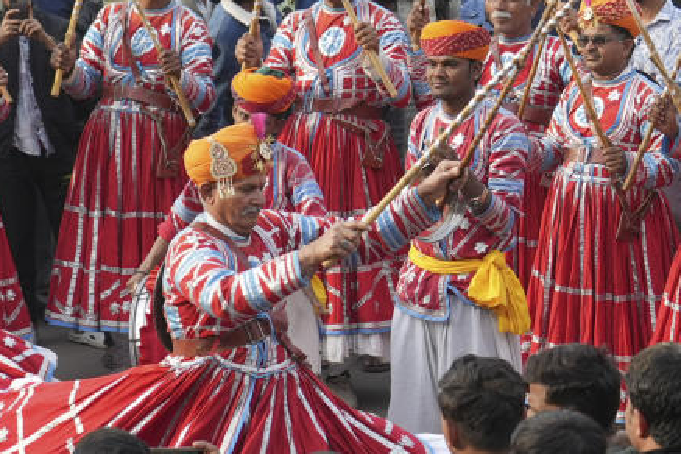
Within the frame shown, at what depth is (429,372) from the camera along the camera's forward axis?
572 inches

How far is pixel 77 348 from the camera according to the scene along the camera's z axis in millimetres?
18578

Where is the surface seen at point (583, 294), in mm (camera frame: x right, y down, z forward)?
(975, 269, 15649)

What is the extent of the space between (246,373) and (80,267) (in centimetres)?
679

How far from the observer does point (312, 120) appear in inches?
679

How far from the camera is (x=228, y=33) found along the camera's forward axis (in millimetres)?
18740

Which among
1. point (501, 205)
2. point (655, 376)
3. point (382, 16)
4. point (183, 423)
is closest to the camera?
point (655, 376)

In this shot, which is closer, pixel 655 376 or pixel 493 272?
pixel 655 376

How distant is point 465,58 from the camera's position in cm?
1468

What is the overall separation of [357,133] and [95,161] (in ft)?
4.29

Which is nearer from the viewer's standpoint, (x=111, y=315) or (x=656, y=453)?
(x=656, y=453)

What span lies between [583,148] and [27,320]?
121 inches

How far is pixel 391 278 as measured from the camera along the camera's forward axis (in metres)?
17.0

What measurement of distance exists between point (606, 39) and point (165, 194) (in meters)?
3.06

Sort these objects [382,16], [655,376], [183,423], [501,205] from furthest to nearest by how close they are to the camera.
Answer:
[382,16] → [501,205] → [183,423] → [655,376]

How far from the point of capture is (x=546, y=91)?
54.2 feet

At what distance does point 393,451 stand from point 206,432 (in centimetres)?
56

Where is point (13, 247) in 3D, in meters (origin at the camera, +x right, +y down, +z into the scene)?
(-1.59, 0.10, 18.84)

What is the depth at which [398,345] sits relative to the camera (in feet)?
47.8

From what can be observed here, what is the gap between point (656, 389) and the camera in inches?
356

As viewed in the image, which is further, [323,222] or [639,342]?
[639,342]

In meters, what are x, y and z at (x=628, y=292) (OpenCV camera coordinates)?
(1.15, 0.26, 15.62)

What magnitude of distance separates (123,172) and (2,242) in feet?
2.44
